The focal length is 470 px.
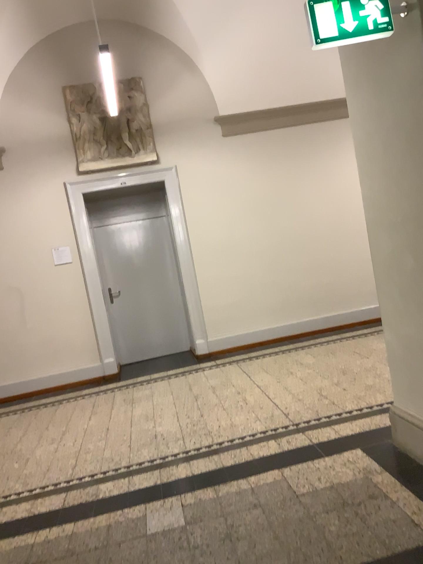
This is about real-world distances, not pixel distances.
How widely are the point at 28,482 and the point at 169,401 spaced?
1516 millimetres

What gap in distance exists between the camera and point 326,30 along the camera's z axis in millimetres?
2098

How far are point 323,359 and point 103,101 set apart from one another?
11.1 ft

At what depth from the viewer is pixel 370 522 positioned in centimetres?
213

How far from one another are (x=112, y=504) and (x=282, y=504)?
997mm

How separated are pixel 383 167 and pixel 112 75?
270 cm

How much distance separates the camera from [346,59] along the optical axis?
2.57m

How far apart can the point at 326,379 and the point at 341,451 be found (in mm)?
1472

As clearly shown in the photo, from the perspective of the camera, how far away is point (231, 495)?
257 cm

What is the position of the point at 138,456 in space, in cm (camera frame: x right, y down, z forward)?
(-51, 127, 332)

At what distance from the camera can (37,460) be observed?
358 centimetres

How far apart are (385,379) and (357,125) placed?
2364mm

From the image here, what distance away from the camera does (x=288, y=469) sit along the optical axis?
108 inches

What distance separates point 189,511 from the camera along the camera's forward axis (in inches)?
98.0

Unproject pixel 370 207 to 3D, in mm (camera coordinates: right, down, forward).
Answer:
(885, -381, 2604)

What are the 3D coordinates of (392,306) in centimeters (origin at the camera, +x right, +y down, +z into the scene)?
(104, 17, 268)

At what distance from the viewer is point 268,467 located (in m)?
2.81

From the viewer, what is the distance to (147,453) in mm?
3324
